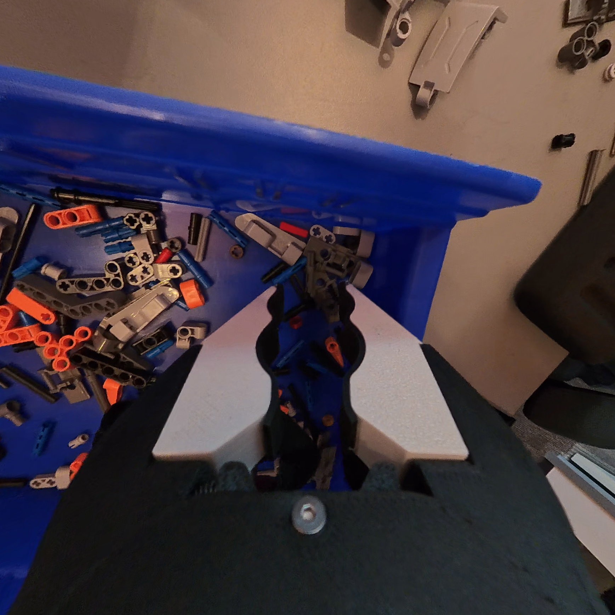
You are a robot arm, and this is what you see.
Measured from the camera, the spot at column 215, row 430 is 0.066 m away.
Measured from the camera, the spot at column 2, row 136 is 0.072 m away.
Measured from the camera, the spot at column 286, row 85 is 0.145 m away.
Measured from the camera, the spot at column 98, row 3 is 0.128 m away.
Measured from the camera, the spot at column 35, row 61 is 0.131 m away.
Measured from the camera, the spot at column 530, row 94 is 0.161 m away.
